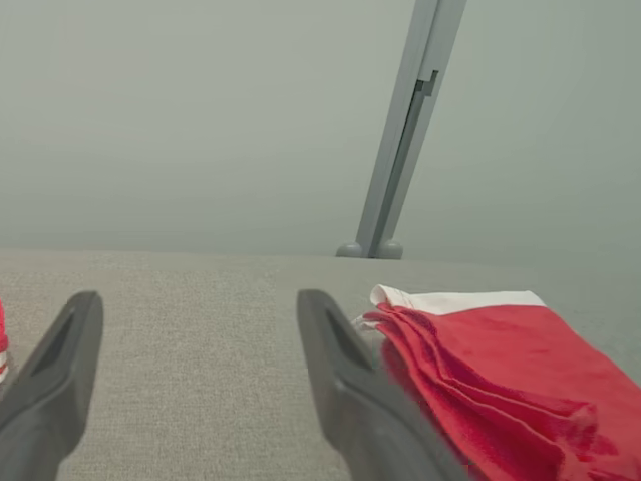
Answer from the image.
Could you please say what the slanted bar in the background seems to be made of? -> It seems to be made of metal.
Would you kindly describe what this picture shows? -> A folded red cloth with a white edge lies on a grey surface to the right of two dark gripper fingers, with a pale wall and a slanted metal bar behind.
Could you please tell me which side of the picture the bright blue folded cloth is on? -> It's on the right, but it's red.
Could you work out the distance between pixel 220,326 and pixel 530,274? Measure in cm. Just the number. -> 33
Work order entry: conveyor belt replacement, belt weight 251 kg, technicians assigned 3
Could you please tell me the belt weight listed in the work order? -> The listed belt weight is 251 kg.
